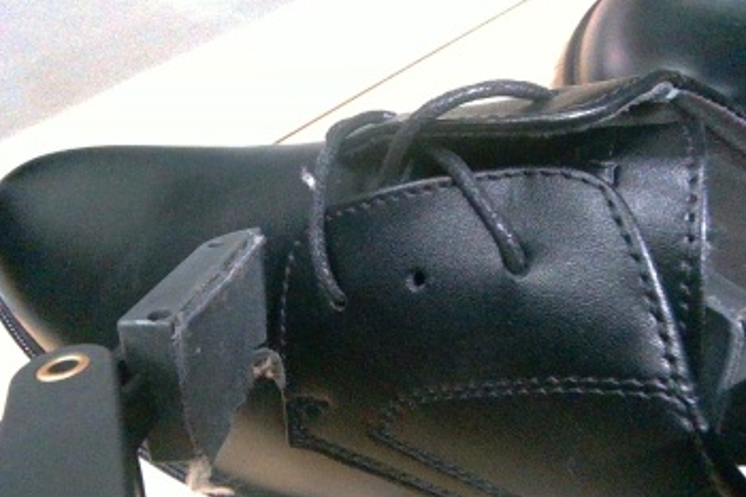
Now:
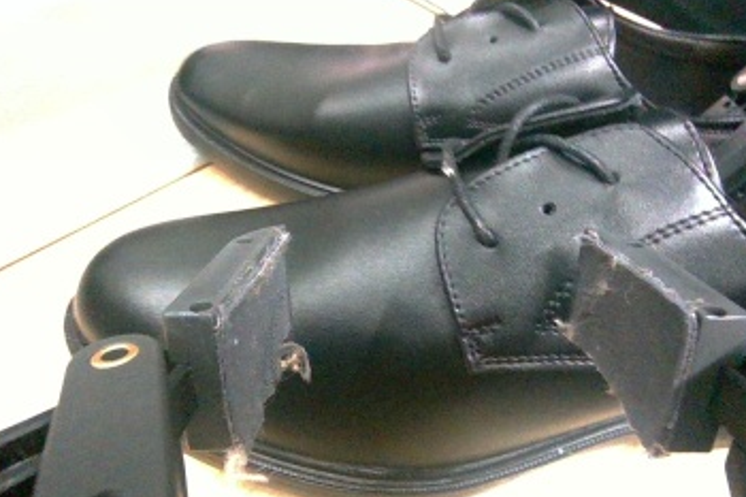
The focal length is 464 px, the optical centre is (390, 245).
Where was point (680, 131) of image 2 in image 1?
moved
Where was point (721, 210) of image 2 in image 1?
moved
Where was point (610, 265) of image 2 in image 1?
moved
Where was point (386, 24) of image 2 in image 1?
out of view
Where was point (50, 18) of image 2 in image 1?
out of view
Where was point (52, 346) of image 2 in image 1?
hidden
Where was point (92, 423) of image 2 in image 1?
on the gripper
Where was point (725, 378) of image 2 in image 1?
on the gripper
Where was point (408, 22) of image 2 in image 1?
out of view
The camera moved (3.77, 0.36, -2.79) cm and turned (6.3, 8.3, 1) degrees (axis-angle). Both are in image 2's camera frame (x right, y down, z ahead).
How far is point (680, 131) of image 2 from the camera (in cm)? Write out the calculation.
In image 1: it moved, so can't triangulate
Depth by eye ≈ 14.8 cm
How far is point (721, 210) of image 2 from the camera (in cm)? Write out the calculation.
In image 1: it moved, so can't triangulate
Depth by eye ≈ 13.8 cm
